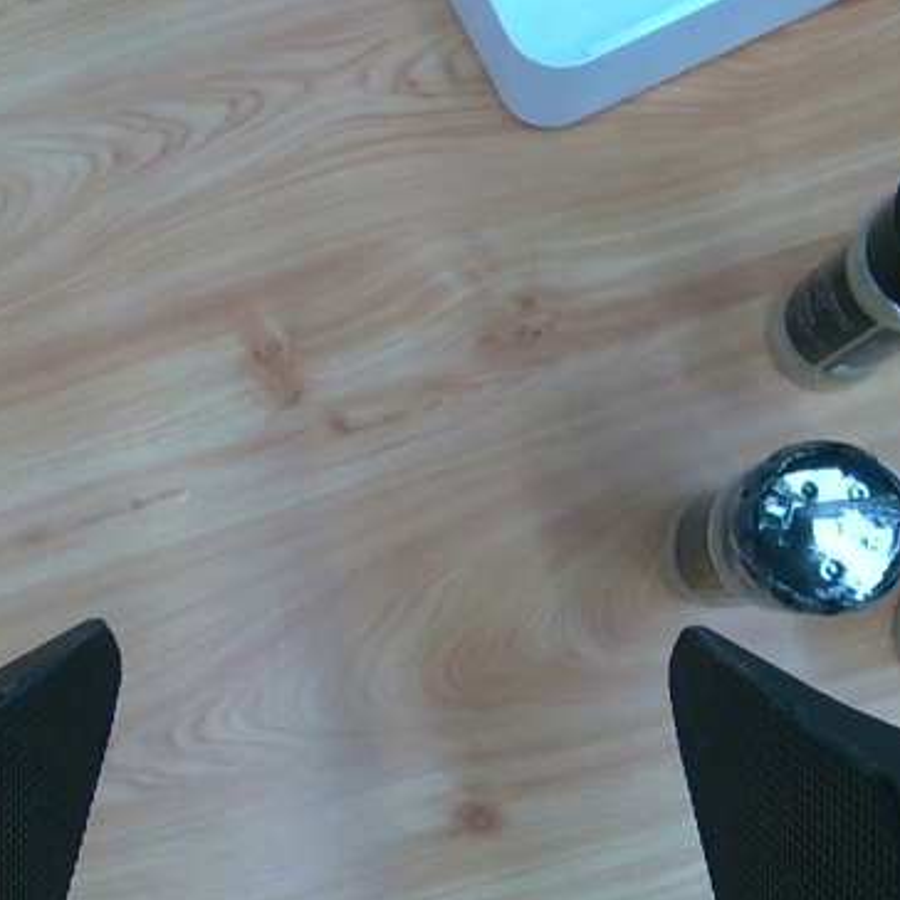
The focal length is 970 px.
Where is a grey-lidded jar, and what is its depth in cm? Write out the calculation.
Location: (809, 532)
Edge pixels: (782, 608), (801, 444)
Size in the image = sqrt((801 - 782)^2 + (608 - 444)^2) = 165 px
Actual size: about 3.9 cm
Distance from the camera = focal length * actual size / size in the image = 970 * 3.9 / 165 = 22.9 cm
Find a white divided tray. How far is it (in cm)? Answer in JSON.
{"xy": [584, 8], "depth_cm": 34.5}
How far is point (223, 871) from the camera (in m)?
0.33
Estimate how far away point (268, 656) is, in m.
0.33
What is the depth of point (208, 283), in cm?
34.6
